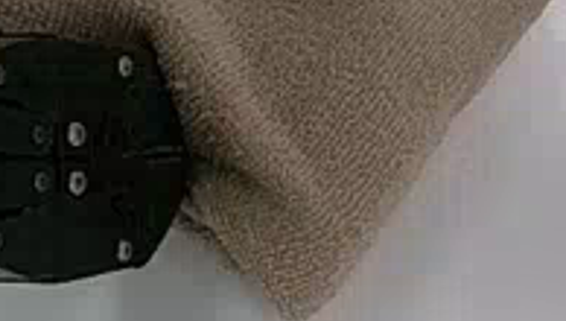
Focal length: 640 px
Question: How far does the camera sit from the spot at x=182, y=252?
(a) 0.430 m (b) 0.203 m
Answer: b

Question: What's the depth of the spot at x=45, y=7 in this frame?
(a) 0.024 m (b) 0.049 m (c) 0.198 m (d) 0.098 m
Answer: c

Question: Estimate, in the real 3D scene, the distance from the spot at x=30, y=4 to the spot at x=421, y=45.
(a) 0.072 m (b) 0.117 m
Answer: b

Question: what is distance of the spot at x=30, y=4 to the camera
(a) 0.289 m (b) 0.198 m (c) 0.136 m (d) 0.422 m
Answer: b

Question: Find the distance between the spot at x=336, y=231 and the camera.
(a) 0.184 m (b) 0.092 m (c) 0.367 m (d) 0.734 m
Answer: a

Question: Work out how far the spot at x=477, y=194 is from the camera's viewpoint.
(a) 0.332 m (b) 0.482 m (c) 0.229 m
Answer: c

